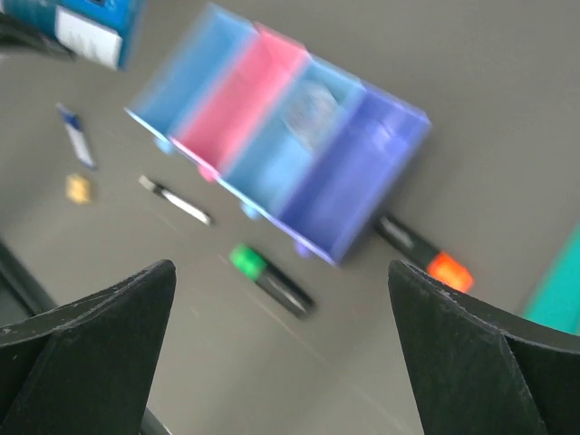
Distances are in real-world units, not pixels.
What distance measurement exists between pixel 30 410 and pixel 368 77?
455 mm

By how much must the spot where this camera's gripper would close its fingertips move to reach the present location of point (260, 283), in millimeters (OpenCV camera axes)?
(-30, 51, 255)

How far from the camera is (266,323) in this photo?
40.6cm

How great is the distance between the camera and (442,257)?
1.181 ft

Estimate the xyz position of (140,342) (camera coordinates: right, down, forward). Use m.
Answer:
(-0.048, 0.039, 0.114)

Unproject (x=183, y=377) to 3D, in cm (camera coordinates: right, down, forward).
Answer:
(-12.6, 18.6, 41.8)

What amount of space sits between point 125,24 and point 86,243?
1.173 feet

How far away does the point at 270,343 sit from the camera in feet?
1.315

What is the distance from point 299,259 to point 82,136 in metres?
0.390

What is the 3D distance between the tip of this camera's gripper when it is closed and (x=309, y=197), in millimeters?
267

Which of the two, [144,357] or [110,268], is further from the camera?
[110,268]

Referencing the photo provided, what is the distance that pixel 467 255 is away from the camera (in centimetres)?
37.0

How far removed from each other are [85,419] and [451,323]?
9.4cm

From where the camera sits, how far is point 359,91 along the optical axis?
0.365m

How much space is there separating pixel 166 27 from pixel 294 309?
0.463 m

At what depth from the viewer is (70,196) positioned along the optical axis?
517mm

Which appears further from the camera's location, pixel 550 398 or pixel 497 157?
pixel 497 157

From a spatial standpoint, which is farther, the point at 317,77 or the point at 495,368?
the point at 317,77

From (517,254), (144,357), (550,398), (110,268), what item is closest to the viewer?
(550,398)

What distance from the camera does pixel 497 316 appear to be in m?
0.089

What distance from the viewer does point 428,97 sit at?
0.416 m

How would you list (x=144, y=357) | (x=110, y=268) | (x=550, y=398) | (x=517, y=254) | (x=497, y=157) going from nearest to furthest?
(x=550, y=398)
(x=144, y=357)
(x=517, y=254)
(x=497, y=157)
(x=110, y=268)

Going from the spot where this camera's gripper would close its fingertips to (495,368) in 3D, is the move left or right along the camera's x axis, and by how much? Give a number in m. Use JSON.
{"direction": "right", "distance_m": 0.047}

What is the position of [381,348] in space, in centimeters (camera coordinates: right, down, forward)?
(9.6, 13.4, 37.1)

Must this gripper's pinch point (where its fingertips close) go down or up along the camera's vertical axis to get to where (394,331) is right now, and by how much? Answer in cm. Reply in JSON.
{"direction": "down", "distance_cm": 9.6}

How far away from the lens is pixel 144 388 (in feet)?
0.384

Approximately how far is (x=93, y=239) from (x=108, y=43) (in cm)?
33.4
